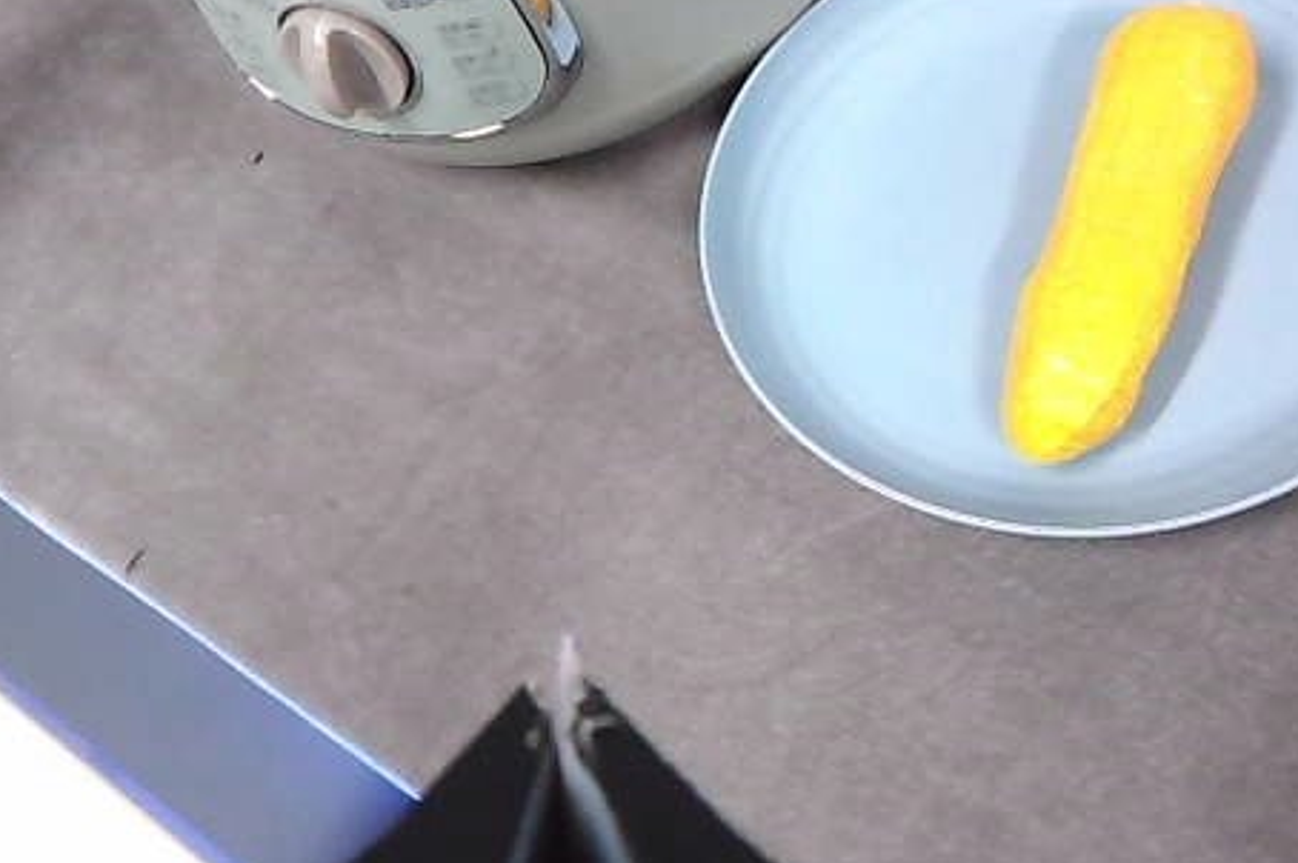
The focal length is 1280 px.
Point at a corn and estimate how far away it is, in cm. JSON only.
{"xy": [1176, 70], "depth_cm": 33.4}
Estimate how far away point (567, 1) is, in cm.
35.1
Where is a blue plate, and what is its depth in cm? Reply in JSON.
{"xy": [890, 161], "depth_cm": 39.3}
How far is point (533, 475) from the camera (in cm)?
39.5
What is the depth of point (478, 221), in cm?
43.9
